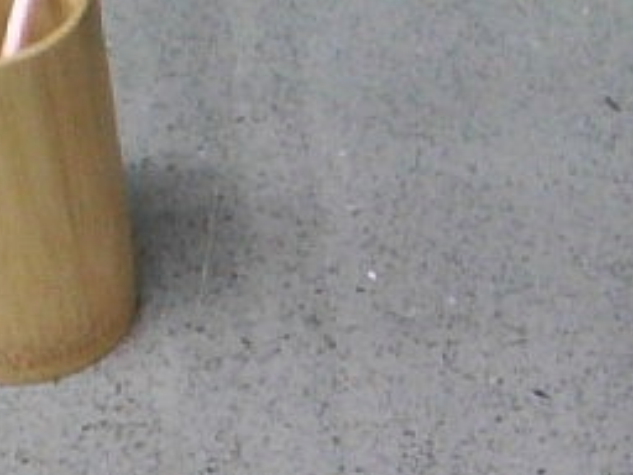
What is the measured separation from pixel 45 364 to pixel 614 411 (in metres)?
0.19

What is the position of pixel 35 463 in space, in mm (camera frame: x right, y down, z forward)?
(-90, 73, 387)

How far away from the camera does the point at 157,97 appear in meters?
0.54

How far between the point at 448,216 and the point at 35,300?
174 millimetres

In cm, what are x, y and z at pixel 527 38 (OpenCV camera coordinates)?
(9.8, -9.2, 57.6)

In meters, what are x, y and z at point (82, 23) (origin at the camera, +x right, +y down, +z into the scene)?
(-0.065, -0.059, 0.345)

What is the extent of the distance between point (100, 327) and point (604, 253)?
0.637 feet

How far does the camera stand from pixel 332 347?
42.9 cm

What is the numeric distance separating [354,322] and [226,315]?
0.05 meters

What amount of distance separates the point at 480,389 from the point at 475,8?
239 millimetres

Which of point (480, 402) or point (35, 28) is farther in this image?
point (480, 402)

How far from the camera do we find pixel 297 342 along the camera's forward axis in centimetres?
42.9

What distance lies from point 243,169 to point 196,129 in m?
0.03

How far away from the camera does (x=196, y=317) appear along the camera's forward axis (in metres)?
0.44

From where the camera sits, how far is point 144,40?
22.35 inches

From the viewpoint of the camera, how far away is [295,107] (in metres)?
0.53

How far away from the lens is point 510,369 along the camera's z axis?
0.42 meters

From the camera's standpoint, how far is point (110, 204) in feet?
1.26

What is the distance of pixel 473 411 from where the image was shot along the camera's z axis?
0.41 metres
